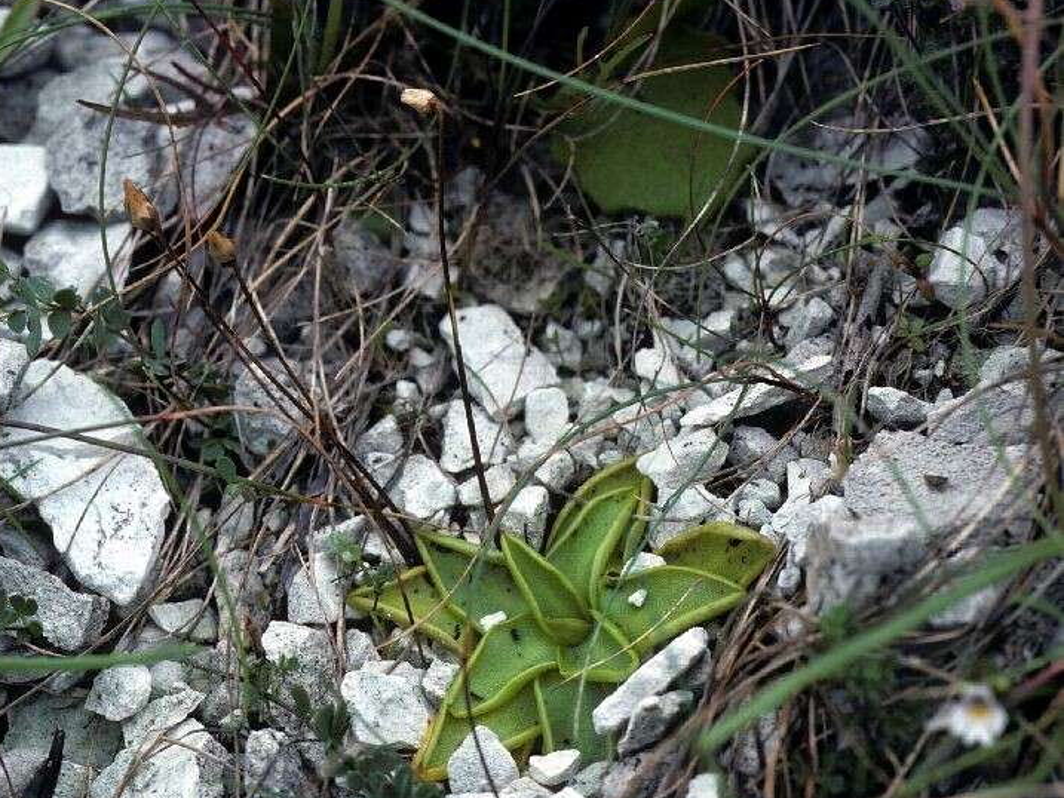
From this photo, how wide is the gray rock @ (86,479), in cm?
Approx. 2.7 centimetres.
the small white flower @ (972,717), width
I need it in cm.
Approx. 1.3 centimetres.
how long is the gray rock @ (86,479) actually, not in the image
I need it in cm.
Approx. 5.2 centimetres.
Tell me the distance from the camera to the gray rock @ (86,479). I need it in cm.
Approx. 37.6 centimetres.
